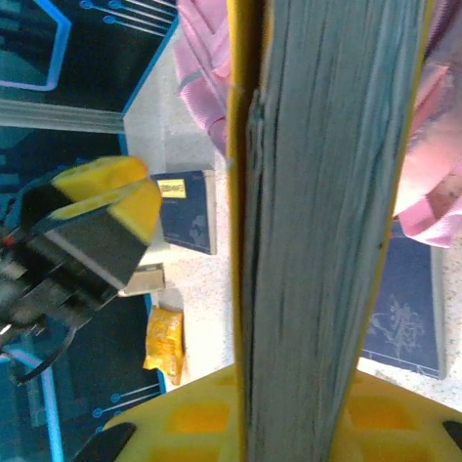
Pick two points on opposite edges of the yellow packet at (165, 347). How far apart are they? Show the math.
Physical span: about 11.2 cm
Edges: (163, 372), (168, 311)
Span in pixels = sqrt((168 - 163)^2 + (372 - 311)^2) = 61 px
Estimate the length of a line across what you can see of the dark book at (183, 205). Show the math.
Physical span: about 12.6 cm
Edges: (182, 172), (186, 247)
Span in pixels = sqrt((186 - 182)^2 + (247 - 172)^2) = 75 px
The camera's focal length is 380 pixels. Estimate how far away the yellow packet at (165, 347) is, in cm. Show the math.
Distance = focal length * physical span / span in pixels = 380 * 11.2 / 61 = 69.8 cm
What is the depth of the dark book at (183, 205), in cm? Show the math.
Distance = focal length * physical span / span in pixels = 380 * 12.6 / 75 = 63.8 cm
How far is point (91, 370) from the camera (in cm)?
80.5
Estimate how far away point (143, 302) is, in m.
0.900
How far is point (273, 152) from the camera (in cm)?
4.9
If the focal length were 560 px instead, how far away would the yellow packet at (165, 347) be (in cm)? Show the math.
Distance = focal length * physical span / span in pixels = 560 * 11.2 / 61 = 102.8 cm
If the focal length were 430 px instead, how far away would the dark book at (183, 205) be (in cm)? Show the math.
Distance = focal length * physical span / span in pixels = 430 * 12.6 / 75 = 72.2 cm
